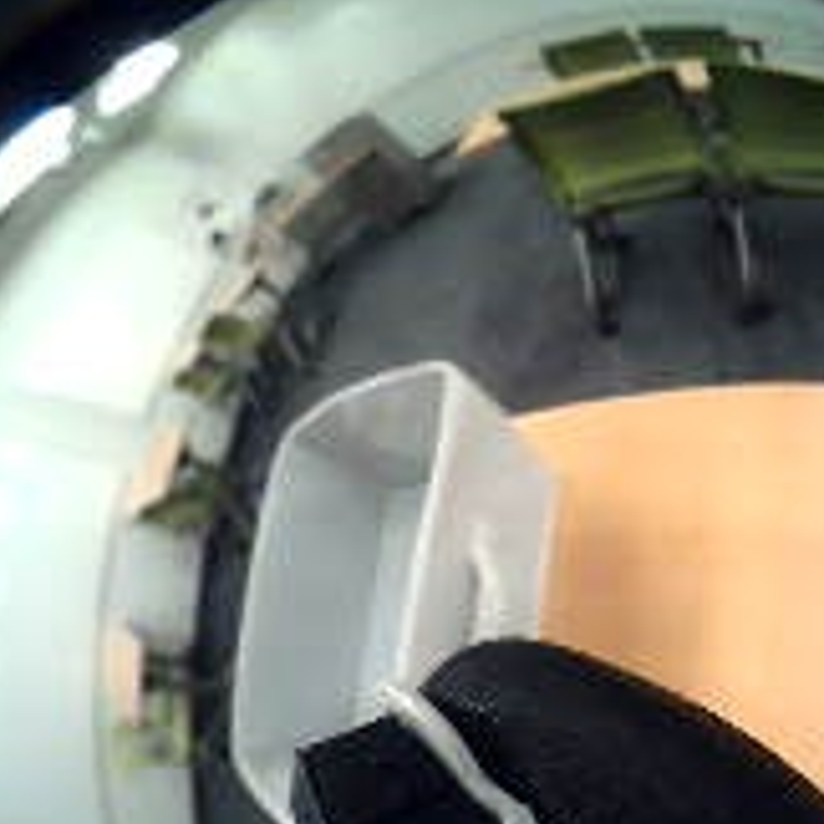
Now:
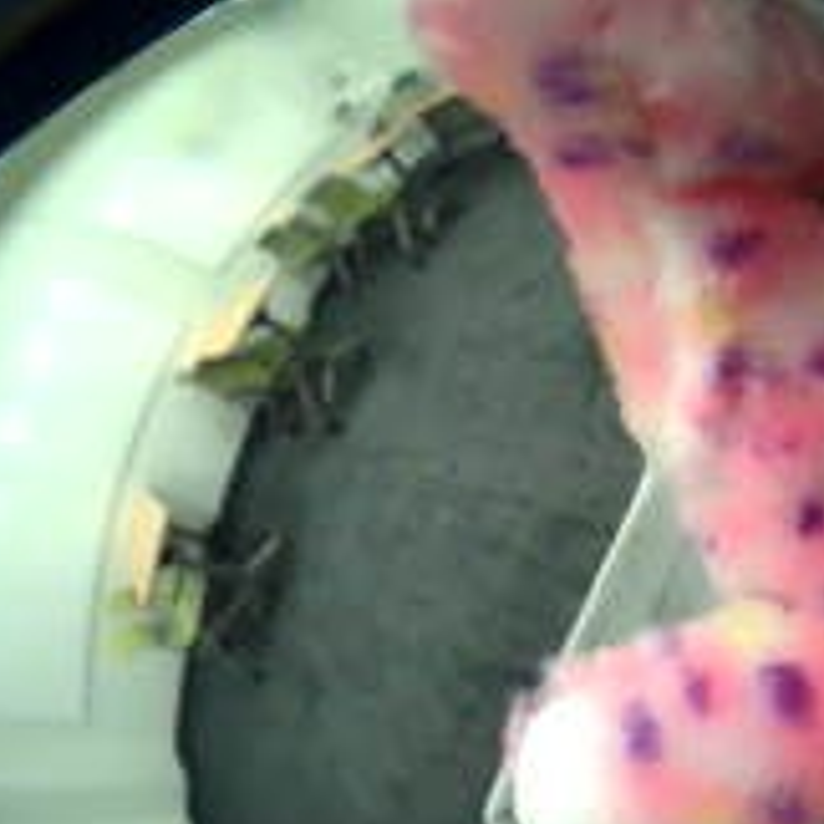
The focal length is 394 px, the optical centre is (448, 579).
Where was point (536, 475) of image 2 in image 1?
hidden
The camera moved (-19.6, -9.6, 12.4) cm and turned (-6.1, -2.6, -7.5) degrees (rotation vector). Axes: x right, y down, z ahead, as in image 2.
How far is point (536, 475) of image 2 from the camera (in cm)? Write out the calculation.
In image 1: hidden, so can't triangulate
Depth by eye ≈ 120.5 cm
